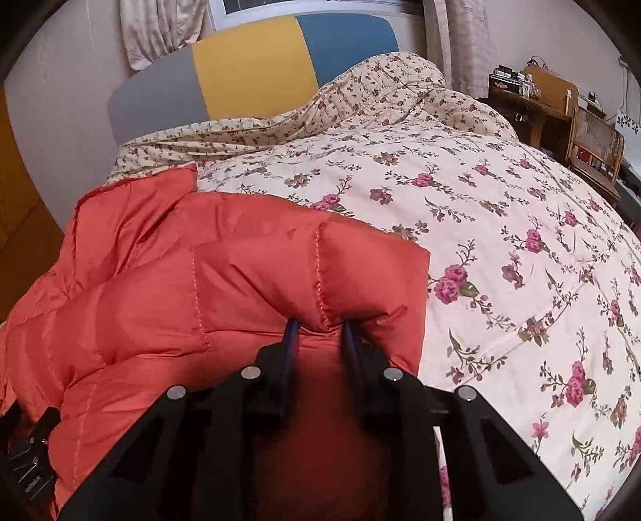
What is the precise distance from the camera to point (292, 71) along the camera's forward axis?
0.63 metres

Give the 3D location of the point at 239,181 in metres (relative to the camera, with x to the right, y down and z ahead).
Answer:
(-0.093, -0.102, 0.264)

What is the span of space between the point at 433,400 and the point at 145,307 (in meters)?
0.14

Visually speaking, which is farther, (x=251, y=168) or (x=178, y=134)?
(x=178, y=134)

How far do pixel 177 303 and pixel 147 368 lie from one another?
1.57 inches

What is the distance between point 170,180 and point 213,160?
2.010 ft

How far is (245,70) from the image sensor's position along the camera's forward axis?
59.6 centimetres

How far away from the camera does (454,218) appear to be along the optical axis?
176 mm

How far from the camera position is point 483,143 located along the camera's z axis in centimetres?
27.2

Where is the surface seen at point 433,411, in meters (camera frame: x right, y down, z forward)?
(0.035, 0.043, 0.061)

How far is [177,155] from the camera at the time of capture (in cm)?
66.9

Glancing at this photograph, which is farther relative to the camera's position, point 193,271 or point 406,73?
point 406,73

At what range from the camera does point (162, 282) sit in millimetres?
119

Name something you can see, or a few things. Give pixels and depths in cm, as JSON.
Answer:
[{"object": "floral quilt", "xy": [501, 209], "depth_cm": 17.7}, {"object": "jacket", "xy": [240, 281], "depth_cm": 12.3}]

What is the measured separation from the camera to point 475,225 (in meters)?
0.17

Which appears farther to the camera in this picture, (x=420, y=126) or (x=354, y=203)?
(x=420, y=126)

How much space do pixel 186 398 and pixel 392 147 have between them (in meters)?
0.31

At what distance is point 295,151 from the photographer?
466 millimetres
